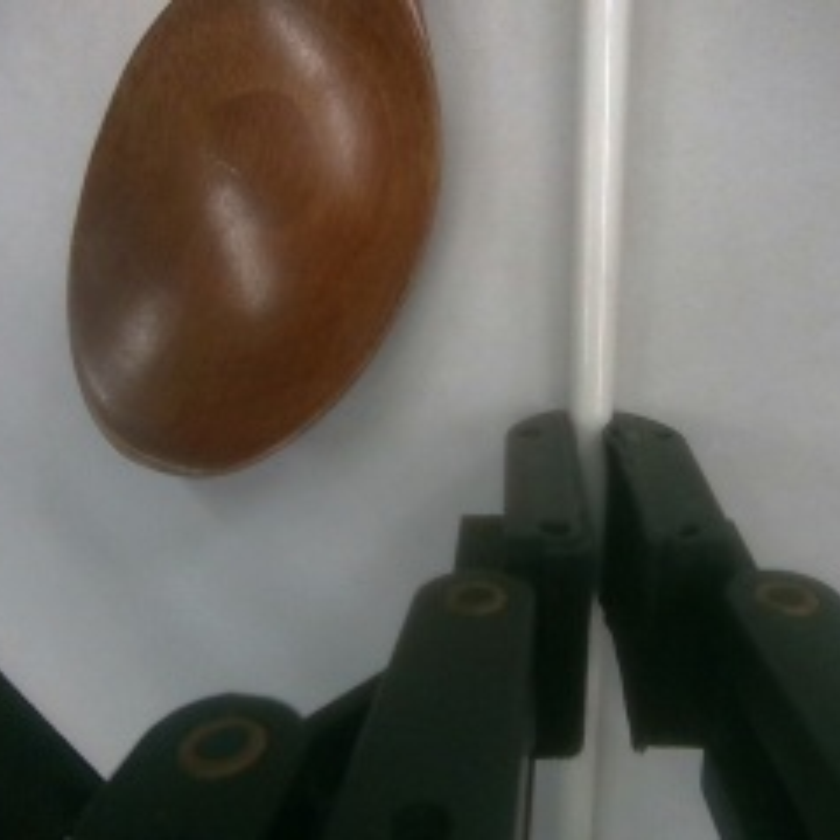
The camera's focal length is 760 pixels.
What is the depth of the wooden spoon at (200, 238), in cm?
9.2
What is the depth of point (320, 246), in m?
0.089
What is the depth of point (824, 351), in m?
0.107
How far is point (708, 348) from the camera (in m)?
0.107
